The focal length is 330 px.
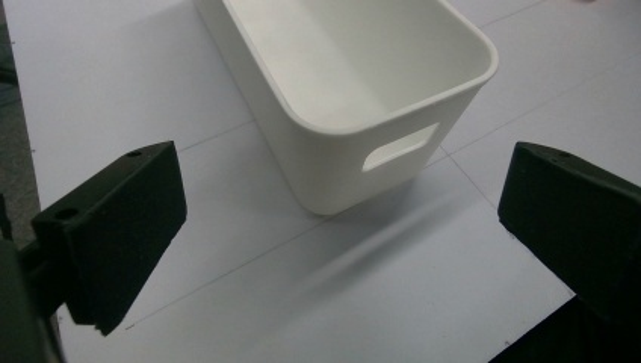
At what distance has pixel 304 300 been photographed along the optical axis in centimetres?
18.0

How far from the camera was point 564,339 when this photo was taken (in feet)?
0.56

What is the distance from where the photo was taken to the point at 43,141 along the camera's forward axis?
225 mm

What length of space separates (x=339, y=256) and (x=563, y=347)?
0.13 meters

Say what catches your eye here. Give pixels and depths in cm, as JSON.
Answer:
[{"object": "white bin", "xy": [356, 165], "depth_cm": 14.5}]

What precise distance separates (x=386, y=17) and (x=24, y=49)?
29.2cm

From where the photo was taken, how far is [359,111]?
24.2cm

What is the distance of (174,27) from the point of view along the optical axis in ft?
0.94

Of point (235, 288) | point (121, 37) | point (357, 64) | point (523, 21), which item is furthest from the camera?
point (523, 21)

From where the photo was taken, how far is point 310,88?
0.25m

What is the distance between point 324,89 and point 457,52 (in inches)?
4.46

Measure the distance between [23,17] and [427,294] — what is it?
0.40m

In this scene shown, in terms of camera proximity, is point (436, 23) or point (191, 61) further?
point (191, 61)

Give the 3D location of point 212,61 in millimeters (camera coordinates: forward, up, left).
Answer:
(267, 98, 88)

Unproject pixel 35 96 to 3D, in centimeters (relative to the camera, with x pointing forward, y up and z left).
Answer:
(24.5, 6.5, 21.5)

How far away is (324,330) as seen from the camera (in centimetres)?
17.3

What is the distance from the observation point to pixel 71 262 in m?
0.06

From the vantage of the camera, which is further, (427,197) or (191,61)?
(191,61)
